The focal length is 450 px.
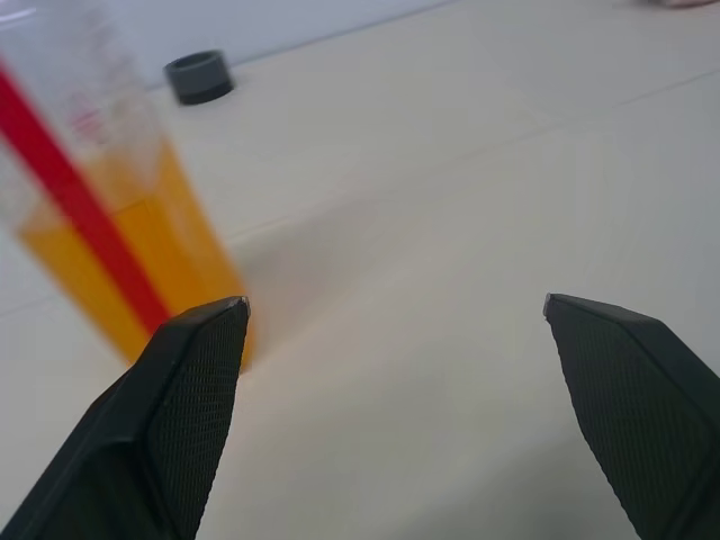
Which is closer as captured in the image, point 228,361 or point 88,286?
point 228,361

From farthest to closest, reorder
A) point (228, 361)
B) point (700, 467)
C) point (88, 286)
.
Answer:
point (88, 286) → point (228, 361) → point (700, 467)

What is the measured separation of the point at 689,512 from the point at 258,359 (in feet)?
0.514

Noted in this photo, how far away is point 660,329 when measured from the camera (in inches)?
2.91

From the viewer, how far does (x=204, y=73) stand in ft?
1.543

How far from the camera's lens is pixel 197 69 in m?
0.468

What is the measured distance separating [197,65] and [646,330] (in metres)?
0.505

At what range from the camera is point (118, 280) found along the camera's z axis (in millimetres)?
141

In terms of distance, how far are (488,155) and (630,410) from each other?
0.736ft

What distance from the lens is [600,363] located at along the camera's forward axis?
3.21 inches

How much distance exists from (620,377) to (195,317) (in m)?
0.076

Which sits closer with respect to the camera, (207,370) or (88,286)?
(207,370)

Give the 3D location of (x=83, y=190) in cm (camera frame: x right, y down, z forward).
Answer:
(-7.9, -2.2, 12.4)

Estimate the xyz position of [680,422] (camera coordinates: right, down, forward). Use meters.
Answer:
(0.044, 0.022, 0.062)

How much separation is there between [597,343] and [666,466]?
23mm

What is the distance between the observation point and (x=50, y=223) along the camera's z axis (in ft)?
0.406

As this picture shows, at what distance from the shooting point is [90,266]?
13.5cm

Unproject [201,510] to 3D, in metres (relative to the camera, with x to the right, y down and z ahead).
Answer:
(-0.027, 0.040, 0.072)

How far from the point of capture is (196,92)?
18.83 inches

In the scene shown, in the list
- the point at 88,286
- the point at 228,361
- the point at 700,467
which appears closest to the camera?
the point at 700,467

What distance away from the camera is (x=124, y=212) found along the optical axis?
0.442 ft

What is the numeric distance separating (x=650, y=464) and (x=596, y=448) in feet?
0.051

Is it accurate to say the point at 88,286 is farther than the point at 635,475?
Yes
